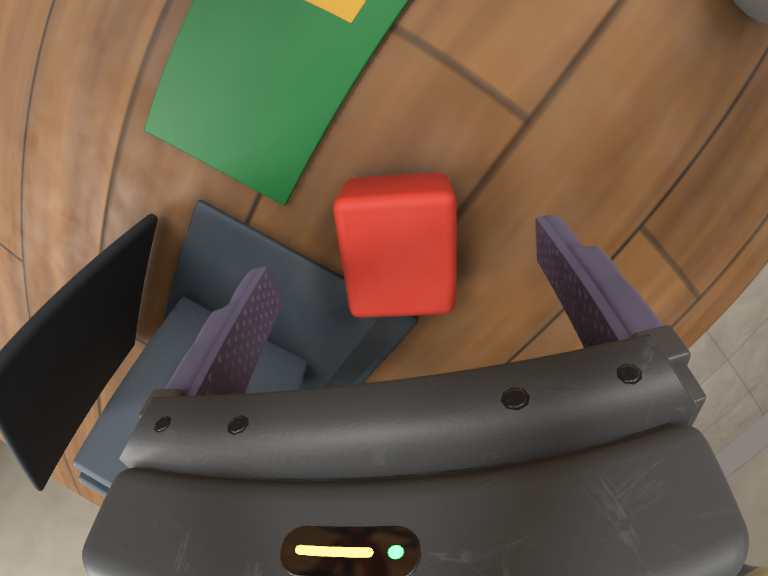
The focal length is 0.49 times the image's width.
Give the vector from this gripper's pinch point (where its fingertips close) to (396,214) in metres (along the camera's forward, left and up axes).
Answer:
(-0.006, 0.002, 0.018)

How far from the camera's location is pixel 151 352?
0.561ft

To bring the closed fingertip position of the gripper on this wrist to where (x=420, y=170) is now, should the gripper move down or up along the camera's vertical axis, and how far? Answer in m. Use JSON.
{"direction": "up", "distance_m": 0.044}

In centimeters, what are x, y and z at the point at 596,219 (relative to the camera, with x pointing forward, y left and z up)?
(17.7, -11.3, 3.6)

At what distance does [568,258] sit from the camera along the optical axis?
0.109 metres

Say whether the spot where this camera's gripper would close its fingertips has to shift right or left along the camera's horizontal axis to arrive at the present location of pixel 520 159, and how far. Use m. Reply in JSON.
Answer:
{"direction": "right", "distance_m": 0.058}

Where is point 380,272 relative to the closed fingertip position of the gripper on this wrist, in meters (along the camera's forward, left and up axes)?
(0.009, 0.008, -0.004)

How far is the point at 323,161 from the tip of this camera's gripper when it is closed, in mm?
63

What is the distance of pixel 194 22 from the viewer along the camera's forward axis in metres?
0.129

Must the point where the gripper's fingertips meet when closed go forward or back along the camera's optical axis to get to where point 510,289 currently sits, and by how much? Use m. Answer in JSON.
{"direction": "forward", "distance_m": 0.052}

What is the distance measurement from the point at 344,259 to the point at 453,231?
1.86 inches

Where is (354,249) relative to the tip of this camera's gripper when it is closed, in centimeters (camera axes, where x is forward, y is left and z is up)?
(0.4, 1.9, 0.5)

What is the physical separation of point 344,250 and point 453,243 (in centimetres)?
4.5

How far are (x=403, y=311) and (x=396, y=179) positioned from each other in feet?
0.195

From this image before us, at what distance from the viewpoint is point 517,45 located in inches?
5.30

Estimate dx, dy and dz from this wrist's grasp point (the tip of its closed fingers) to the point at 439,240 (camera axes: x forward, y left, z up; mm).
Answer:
(-1, -16, 9)

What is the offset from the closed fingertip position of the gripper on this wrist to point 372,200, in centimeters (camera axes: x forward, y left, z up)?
(-0.7, 1.1, 2.4)

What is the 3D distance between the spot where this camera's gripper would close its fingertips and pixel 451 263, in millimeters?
22

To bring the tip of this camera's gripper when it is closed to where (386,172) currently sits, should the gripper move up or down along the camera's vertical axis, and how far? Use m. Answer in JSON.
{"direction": "up", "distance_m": 0.044}

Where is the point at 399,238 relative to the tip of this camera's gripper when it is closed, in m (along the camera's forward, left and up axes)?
(0.000, 0.001, 0.010)
